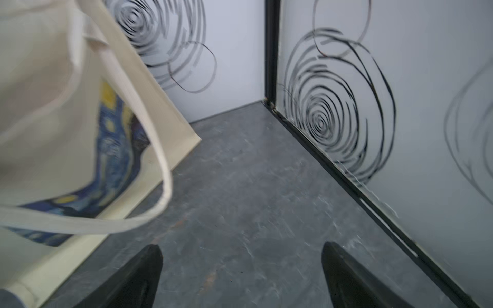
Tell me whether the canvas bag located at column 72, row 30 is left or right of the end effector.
left
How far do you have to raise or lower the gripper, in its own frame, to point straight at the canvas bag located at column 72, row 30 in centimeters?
11.4 up
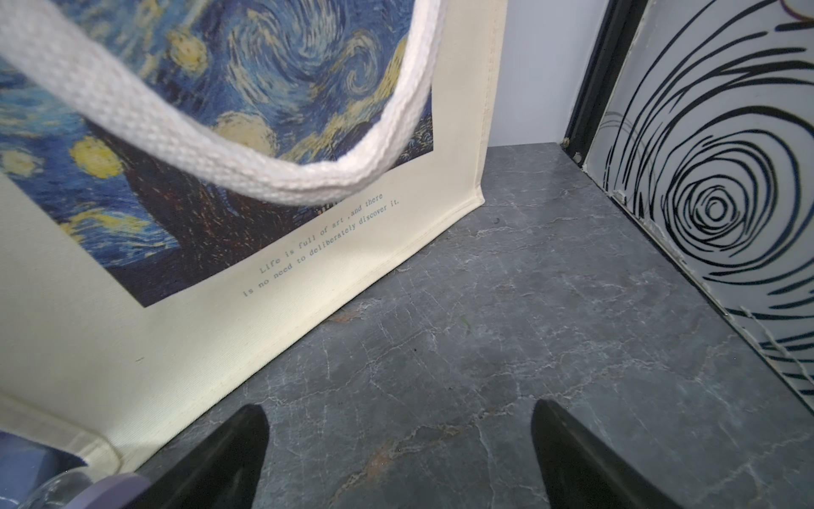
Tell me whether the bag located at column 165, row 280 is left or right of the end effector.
left
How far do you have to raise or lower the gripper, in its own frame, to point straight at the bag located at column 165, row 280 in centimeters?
0.6 up
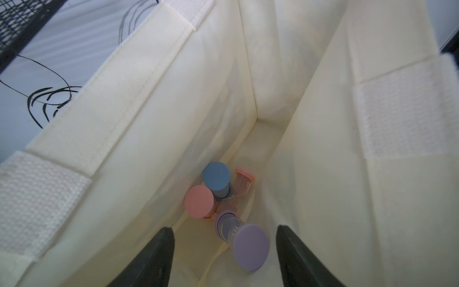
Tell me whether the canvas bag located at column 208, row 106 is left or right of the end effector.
left
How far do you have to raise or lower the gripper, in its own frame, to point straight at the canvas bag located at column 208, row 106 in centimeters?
4.2 up
